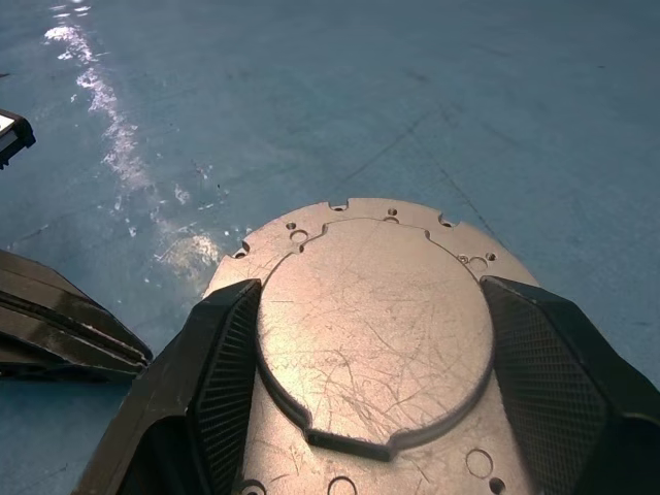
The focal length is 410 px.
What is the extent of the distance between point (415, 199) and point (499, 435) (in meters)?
0.119

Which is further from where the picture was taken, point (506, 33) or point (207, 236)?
point (506, 33)

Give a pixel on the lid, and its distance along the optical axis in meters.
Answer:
[371, 330], 0.092 meters

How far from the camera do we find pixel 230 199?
0.608 ft

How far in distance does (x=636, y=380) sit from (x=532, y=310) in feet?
0.070

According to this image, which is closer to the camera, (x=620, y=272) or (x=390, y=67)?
(x=620, y=272)

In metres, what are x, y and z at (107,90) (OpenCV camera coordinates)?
(-0.132, -0.096, 0.247)

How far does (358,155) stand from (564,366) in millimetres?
153

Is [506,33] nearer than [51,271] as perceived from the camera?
No

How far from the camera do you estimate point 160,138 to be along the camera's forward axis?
0.215 m

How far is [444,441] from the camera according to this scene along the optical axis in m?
0.080

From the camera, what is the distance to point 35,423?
0.119m

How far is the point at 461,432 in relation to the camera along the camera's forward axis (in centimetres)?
8.2

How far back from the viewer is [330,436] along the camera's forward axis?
0.078 metres

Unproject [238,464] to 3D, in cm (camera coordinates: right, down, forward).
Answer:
(-1.7, 4.2, 7.9)

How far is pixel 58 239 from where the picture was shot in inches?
6.72

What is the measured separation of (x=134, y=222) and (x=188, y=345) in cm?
12.2

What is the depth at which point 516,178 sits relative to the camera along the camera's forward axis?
0.193 m
